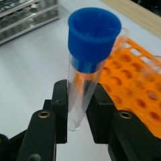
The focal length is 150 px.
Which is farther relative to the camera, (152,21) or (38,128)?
(152,21)

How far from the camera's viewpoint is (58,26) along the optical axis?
0.353 m

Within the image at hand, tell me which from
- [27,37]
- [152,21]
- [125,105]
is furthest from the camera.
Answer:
[152,21]

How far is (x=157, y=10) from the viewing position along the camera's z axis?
5.036 ft

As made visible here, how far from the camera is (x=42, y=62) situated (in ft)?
0.966

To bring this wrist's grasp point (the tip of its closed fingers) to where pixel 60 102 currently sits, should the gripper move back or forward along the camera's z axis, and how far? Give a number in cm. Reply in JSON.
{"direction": "back", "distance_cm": 3.7}

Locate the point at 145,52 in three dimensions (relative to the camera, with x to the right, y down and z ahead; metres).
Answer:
(0.106, -0.046, 0.254)

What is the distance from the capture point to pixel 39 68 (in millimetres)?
286

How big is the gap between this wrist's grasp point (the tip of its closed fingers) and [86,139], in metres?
0.136

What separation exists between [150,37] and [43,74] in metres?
0.250

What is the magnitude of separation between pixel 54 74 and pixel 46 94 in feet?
0.148

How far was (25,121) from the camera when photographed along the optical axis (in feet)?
0.750

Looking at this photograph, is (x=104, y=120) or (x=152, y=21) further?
(x=152, y=21)

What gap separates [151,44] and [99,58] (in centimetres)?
32.4

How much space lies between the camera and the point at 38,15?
0.331 metres

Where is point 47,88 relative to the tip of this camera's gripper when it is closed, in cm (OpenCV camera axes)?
(-5.5, 0.7, 15.0)

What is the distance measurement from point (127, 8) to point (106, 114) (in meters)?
0.438

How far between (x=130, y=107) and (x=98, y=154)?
0.082 metres

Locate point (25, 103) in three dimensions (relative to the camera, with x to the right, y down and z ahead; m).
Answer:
(-0.096, 0.041, 0.245)

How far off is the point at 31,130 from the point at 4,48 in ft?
1.004

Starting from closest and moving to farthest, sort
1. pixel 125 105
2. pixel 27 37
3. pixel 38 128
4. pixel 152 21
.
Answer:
pixel 38 128, pixel 125 105, pixel 27 37, pixel 152 21

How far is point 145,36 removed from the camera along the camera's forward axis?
1.136 ft

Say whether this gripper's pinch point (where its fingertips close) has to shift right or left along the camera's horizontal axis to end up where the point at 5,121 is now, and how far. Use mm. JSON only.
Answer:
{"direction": "left", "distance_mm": 119}

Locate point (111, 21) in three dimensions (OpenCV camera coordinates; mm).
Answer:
(10, -20, 51)

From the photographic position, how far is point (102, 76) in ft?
0.739

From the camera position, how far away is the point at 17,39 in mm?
325

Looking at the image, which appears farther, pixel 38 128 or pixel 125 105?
pixel 125 105
